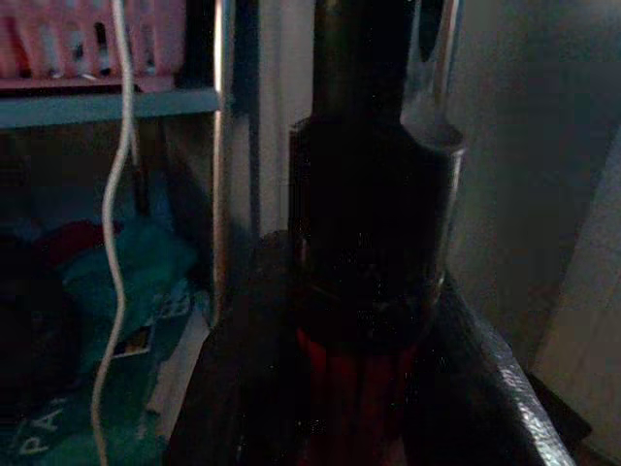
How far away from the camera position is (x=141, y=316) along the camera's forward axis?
496mm

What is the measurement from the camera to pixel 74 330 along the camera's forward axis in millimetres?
432

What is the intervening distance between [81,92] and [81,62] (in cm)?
2.7

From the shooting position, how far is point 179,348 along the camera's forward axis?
0.486 metres

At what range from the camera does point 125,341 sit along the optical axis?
481 mm

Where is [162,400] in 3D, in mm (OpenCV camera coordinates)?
(-164, 184, 430)

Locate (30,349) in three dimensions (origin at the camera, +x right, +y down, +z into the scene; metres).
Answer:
(-0.274, 0.112, 0.381)

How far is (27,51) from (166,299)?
1.095ft

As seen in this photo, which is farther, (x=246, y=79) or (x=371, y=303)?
(x=246, y=79)

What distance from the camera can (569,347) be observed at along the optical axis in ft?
2.817

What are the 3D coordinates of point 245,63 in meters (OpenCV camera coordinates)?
(-0.073, -0.185, 0.428)

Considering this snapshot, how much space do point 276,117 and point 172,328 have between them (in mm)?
297

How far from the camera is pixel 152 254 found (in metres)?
0.564

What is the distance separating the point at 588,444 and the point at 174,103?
3.566 feet

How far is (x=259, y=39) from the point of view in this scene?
0.404m

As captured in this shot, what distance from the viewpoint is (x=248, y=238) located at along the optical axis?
0.527 m

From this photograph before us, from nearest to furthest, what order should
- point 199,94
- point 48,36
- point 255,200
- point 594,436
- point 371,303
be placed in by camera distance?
point 371,303
point 48,36
point 199,94
point 255,200
point 594,436

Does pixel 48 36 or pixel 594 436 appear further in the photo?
pixel 594 436

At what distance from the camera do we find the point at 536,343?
86.3 cm

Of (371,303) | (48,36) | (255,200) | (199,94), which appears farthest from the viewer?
(255,200)

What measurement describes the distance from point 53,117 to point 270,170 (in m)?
0.211

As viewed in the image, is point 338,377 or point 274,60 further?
point 274,60

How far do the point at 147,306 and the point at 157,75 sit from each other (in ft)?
0.943
